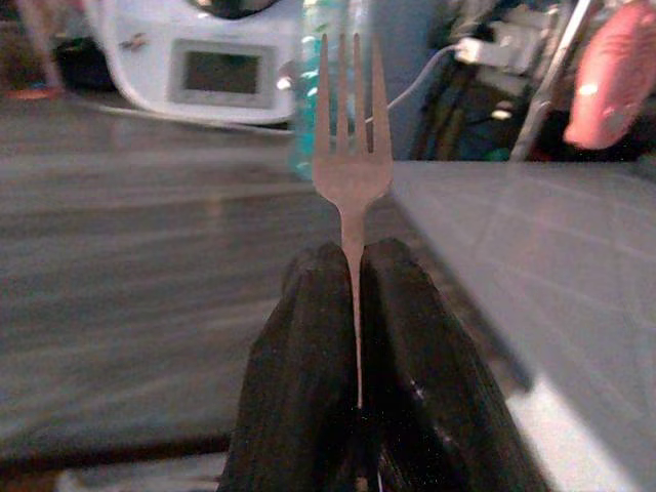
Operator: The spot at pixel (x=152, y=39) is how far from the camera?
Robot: 0.512 metres
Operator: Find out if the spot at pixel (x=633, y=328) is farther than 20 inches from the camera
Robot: No
